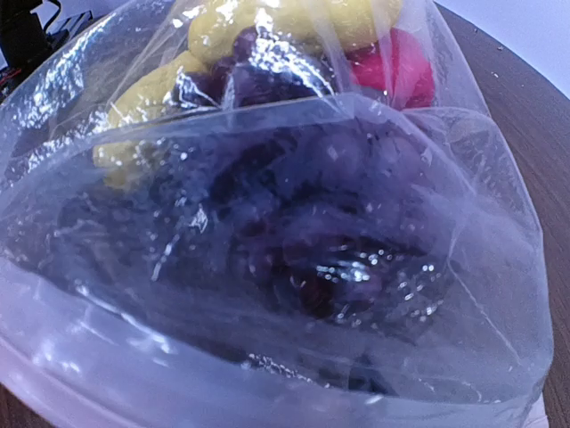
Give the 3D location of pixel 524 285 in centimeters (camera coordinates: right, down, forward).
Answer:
(13.7, 4.3, 13.5)

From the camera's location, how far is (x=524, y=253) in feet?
0.494

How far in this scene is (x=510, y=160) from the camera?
197 mm

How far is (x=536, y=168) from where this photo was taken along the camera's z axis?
0.197 metres

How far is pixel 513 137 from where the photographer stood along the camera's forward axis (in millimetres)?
218

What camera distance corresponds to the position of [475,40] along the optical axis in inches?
14.56

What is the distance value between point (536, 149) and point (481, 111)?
0.066 metres

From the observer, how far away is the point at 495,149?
208mm

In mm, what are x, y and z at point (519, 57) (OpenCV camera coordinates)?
(401, -269, 371)

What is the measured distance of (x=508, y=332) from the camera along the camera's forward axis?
0.119 metres

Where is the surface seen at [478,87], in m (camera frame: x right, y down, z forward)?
(0.205, -0.135, 0.264)

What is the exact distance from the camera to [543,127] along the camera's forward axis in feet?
0.786

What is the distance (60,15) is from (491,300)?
2.385ft

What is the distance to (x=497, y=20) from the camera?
40.1 cm
